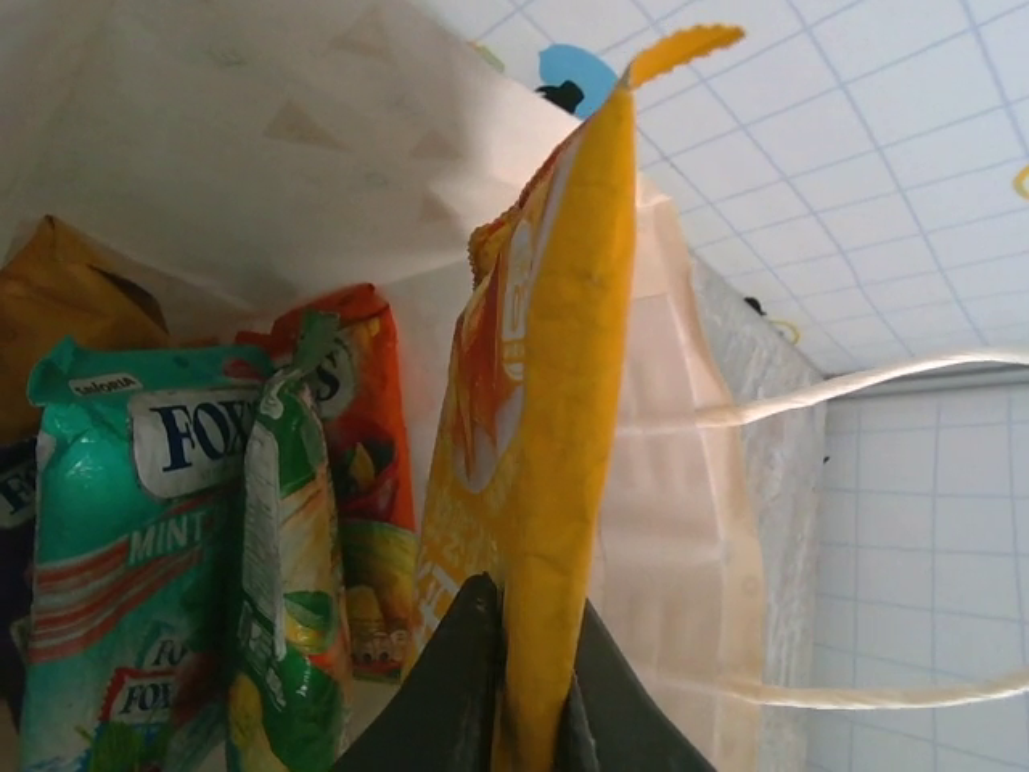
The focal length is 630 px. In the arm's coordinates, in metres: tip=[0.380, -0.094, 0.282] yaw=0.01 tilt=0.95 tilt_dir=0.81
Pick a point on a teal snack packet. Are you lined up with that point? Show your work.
Teal snack packet: pixel (113, 547)
Going straight down, the gripper lands at: (203, 544)
Offset right in the image ≈ -0.028 m
Offset up in the image ≈ 0.002 m
Image right, in the arm's axes = (cos(yaw), sin(yaw)) = (cos(0.01), sin(0.01)) = (1.000, 0.010)
Image up, in the arm's axes = (-sin(yaw), cos(yaw)) = (-0.010, 1.000)
Move = offset right × image right + offset up × image up = -0.028 × (1.000, 0.010) + 0.002 × (-0.010, 1.000) = (-0.028, 0.002) m
Goal = tip + move = (0.380, -0.094) + (-0.028, 0.002) = (0.352, -0.092) m
Length of the move = √((-0.028)² + 0.002²) = 0.028 m
Lined up (within 0.02 m)? 0.028 ≥ 0.02, so no
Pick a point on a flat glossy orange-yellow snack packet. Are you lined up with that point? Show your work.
Flat glossy orange-yellow snack packet: pixel (539, 402)
Going straight down, the gripper lands at: (203, 544)
Offset right in the image ≈ -0.017 m, after correcting for the viewing angle (in raw pixels, the point is right of the landing spot)
Offset up in the image ≈ 0.028 m
Image right, in the arm's axes = (cos(yaw), sin(yaw)) = (cos(0.01), sin(0.01)) = (1.000, 0.010)
Image up, in the arm's axes = (-sin(yaw), cos(yaw)) = (-0.010, 1.000)
Move = offset right × image right + offset up × image up = -0.017 × (1.000, 0.010) + 0.028 × (-0.010, 1.000) = (-0.017, 0.028) m
Goal = tip + move = (0.380, -0.094) + (-0.017, 0.028) = (0.363, -0.066) m
Length of the move = √((-0.017)² + 0.028²) = 0.033 m
Lined up (within 0.02 m)? 0.033 ≥ 0.02, so no
